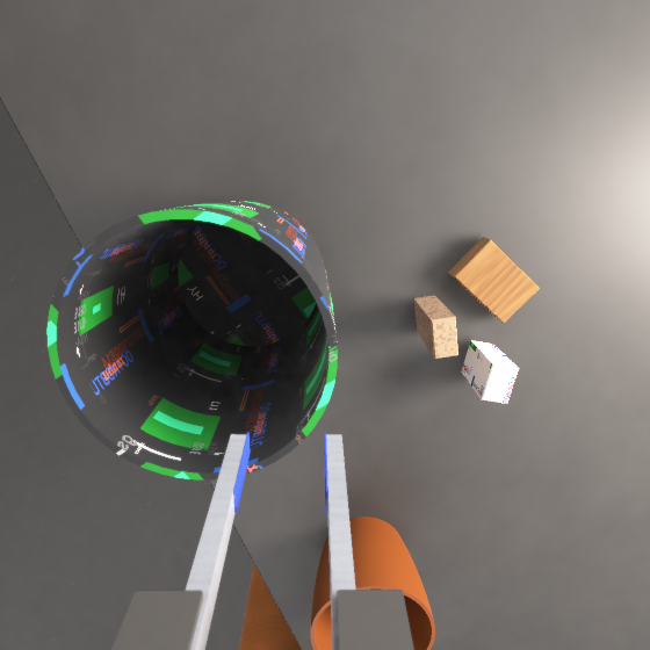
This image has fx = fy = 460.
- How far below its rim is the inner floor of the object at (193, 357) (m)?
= 0.17
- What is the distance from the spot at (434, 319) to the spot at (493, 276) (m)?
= 0.07
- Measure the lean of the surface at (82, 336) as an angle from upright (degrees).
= 0
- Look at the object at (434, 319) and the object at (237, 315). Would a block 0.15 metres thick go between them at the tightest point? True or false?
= False
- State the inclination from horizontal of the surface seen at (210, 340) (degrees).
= 86
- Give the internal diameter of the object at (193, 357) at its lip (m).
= 0.12
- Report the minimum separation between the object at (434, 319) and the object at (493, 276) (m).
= 0.02
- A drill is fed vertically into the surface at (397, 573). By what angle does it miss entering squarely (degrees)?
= 87
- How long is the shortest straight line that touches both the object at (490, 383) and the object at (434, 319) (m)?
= 0.03
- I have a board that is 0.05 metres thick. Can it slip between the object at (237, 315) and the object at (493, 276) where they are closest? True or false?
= True
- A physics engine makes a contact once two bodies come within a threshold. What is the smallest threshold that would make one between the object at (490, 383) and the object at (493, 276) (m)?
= 0.02
